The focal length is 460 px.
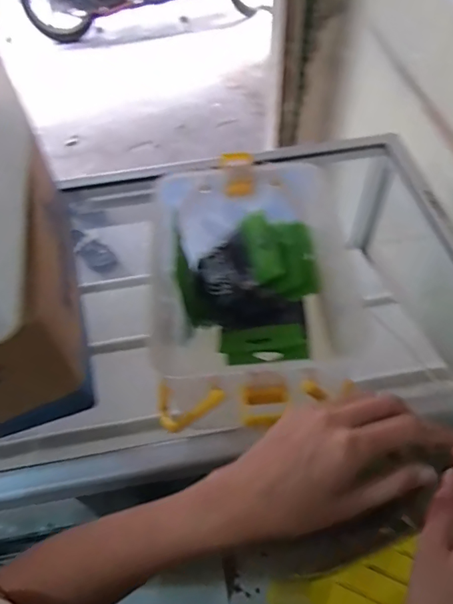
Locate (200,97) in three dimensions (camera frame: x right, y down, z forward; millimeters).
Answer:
(-129, -1026, 2299)

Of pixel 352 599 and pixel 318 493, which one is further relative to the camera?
pixel 352 599

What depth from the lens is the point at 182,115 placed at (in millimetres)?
2294

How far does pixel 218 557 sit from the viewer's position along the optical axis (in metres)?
1.179

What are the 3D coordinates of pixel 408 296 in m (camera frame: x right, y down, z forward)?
(0.385, -0.012, 0.968)

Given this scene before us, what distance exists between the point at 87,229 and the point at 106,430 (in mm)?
1261

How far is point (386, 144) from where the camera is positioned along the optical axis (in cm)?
77.9

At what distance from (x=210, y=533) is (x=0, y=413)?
0.286 meters

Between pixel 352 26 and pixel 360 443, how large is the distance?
3.964 feet

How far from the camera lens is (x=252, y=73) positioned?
2.420 meters

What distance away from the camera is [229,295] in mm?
538

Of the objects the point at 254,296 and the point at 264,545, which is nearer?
the point at 254,296

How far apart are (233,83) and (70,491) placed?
2324 millimetres

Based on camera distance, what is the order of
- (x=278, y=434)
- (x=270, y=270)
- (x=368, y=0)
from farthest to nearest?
(x=368, y=0)
(x=270, y=270)
(x=278, y=434)

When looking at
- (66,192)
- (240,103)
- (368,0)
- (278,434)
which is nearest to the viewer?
(278,434)

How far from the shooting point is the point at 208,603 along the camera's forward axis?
1.129m

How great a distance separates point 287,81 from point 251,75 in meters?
1.222

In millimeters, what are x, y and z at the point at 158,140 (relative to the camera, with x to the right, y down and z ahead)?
(-337, -798, 2259)

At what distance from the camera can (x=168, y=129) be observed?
228.2 centimetres

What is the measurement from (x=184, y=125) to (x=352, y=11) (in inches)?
50.43

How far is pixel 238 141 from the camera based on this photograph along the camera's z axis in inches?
96.48

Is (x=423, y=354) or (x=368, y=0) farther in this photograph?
(x=368, y=0)

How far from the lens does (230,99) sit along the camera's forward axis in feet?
7.694
